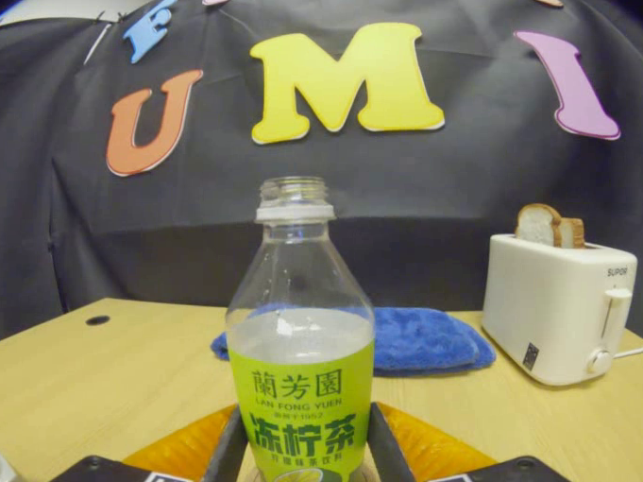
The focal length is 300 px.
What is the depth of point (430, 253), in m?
0.458
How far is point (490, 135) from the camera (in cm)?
37.7
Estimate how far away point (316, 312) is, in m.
0.102
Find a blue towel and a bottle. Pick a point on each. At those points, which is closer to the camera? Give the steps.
Blue towel: at (428, 344), depth: about 32.4 cm
Bottle: at (297, 318), depth: about 10.1 cm
Depths: 10.1 < 32.4
Closer to the camera: bottle
